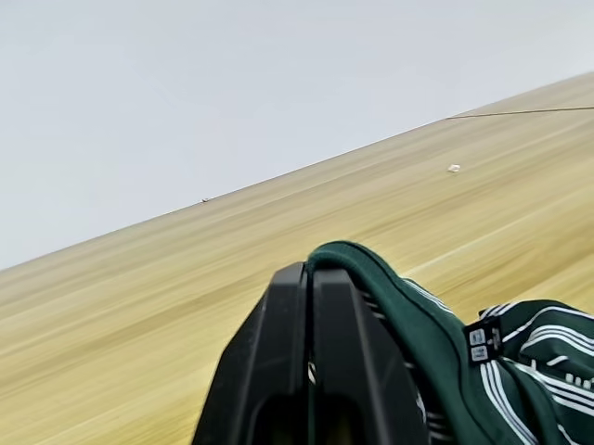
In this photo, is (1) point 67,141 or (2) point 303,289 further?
(1) point 67,141

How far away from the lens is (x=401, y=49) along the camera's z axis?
0.705 m

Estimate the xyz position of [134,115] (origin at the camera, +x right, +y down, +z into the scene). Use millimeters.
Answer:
(-345, -259, 582)

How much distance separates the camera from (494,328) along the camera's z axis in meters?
0.178

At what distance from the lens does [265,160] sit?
2.371ft

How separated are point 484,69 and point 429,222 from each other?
0.706 m

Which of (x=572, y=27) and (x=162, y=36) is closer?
(x=162, y=36)

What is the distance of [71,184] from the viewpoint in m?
0.595

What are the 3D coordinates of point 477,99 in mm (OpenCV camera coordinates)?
(512, -410, 817)

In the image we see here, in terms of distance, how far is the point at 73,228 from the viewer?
62.8 cm

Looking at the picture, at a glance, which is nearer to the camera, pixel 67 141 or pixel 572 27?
pixel 67 141

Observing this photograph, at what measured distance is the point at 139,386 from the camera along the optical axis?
0.246 m

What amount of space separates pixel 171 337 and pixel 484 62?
3.301ft

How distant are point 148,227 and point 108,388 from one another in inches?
18.24

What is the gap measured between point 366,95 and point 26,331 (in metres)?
0.805

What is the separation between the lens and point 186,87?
1.936ft

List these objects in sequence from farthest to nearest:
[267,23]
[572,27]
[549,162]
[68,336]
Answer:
[572,27]
[267,23]
[549,162]
[68,336]

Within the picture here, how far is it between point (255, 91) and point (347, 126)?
249mm

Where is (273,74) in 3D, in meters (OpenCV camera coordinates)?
(-0.063, -0.375, 0.635)

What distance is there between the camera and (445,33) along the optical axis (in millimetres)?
723

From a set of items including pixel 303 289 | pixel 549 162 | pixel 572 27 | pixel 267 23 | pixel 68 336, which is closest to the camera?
pixel 303 289

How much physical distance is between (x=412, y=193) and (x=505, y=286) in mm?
250

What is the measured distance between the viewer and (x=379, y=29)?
672mm
